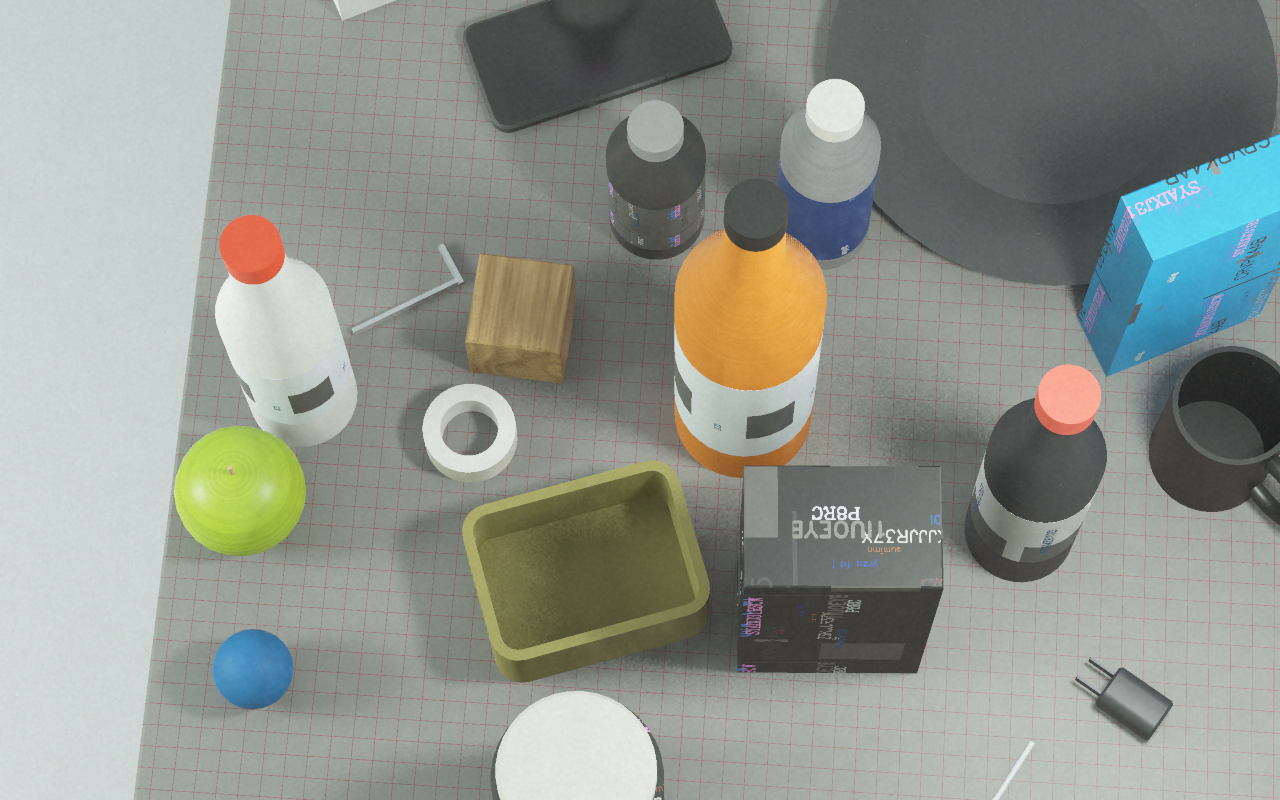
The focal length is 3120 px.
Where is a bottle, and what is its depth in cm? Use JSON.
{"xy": [1038, 478], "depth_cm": 154.8}
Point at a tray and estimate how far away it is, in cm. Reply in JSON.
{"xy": [587, 571], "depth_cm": 169.8}
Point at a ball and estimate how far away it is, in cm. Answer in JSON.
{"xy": [252, 669], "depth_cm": 164.3}
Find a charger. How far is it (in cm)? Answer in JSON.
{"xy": [1130, 701], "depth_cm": 165.3}
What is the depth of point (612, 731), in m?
1.540
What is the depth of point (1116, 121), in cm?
177.9
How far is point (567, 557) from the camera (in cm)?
170.1
